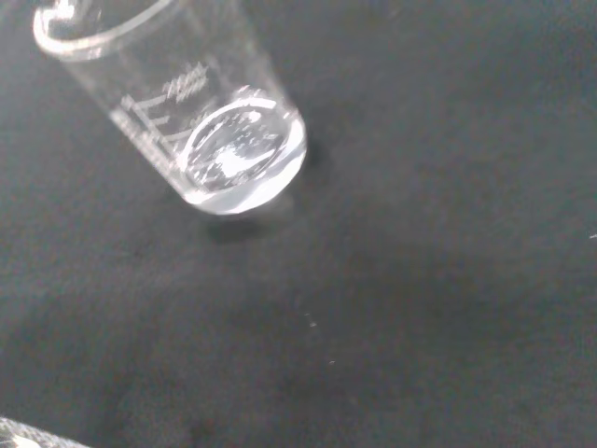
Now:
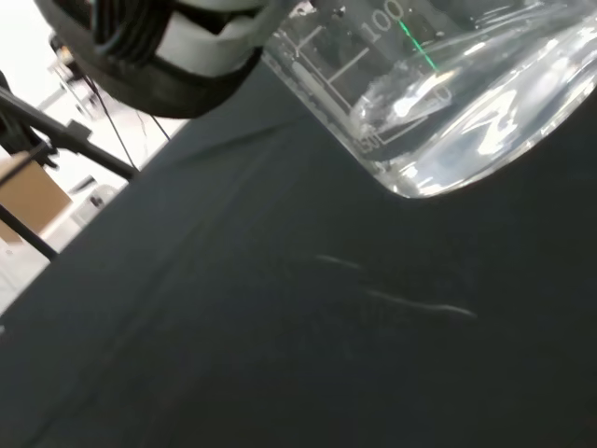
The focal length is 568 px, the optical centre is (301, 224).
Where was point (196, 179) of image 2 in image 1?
out of view
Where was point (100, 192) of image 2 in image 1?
out of view
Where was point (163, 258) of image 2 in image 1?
out of view
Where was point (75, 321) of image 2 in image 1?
out of view
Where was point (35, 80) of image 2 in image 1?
out of view
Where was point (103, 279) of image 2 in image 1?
out of view
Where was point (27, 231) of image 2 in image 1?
out of view
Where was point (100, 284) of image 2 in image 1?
out of view
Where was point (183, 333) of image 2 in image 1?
out of view
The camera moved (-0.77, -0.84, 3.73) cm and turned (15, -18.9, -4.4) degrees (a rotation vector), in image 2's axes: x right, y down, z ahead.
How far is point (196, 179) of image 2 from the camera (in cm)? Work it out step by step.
Match in image 1: out of view, so can't triangulate
Depth by eye ≈ 58.2 cm
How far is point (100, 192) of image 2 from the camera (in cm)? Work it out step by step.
Match in image 1: out of view, so can't triangulate
Depth by eye ≈ 275.3 cm
